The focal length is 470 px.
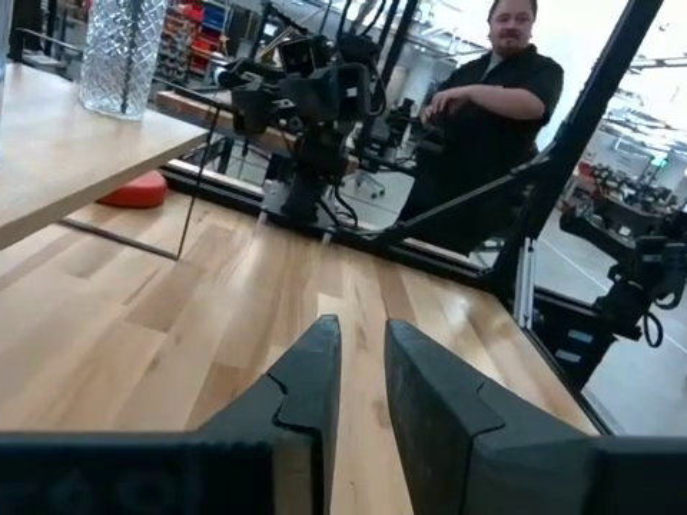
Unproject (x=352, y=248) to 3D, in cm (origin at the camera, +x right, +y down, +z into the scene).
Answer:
(1.4, -1.5, 78.1)

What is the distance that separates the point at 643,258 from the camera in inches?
29.28

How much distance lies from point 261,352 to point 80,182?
0.749ft

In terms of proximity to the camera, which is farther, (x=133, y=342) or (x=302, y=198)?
(x=302, y=198)

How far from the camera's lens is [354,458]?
0.341 meters

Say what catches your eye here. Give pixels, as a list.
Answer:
- person (485, 116)

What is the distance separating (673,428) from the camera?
9.418 ft

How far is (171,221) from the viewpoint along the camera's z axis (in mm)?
621

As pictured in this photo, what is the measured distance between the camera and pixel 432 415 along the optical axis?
73 mm

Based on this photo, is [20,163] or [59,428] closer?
[20,163]

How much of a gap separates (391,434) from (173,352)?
0.192 m

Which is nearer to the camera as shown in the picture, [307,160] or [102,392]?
[102,392]

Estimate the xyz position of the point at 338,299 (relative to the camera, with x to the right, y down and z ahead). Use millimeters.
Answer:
(-7, 53, 579)

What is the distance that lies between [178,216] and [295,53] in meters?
0.271

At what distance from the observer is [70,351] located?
0.335 m

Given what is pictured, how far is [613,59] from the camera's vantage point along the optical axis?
0.689m

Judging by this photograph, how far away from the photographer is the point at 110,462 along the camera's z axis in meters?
0.034

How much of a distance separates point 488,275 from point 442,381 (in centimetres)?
77.2
